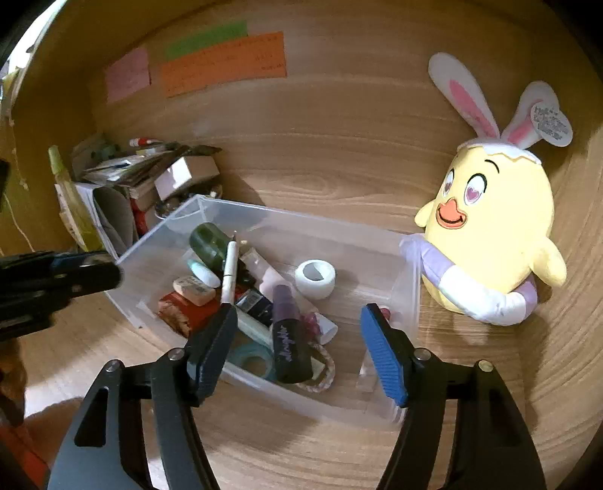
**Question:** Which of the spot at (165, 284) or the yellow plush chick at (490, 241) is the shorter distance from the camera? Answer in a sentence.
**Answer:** The yellow plush chick at (490, 241) sits closer.

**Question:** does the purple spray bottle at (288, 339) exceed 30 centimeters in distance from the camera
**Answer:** nope

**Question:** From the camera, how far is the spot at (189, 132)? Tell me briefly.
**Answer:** About 30.6 centimeters from the camera.

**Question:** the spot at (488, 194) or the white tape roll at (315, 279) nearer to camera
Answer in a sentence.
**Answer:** The spot at (488, 194) is nearer the lens.

